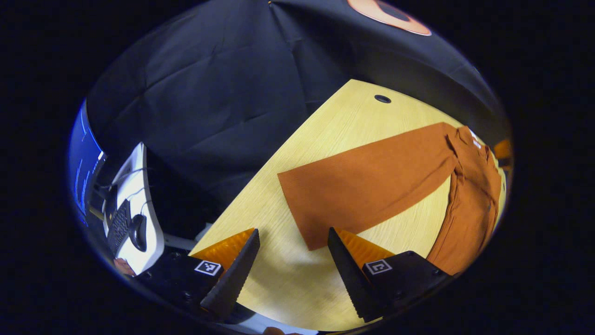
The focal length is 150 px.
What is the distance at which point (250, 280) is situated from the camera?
0.117 meters

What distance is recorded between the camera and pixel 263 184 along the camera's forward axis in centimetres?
19.4

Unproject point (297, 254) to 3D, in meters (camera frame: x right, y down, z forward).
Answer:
(0.002, 0.101, 0.136)

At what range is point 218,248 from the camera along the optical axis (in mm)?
89

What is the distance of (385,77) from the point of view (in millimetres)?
334

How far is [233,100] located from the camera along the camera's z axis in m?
0.450

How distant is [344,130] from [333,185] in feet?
0.417

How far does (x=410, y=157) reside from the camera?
194 mm

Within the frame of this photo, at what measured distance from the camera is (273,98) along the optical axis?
0.499 metres

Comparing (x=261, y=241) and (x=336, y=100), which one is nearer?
(x=261, y=241)

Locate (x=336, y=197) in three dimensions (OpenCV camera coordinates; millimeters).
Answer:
(49, 36, 174)

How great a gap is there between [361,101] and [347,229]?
0.334 meters

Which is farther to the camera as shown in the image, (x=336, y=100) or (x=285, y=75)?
(x=285, y=75)

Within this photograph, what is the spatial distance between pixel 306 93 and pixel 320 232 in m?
0.560

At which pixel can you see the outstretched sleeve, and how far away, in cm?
(367,179), 18.2 cm

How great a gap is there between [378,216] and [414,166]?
0.119 meters

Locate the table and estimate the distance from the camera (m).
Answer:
(325,130), 0.247 m

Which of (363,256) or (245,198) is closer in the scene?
(363,256)

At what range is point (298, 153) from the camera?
0.724 feet
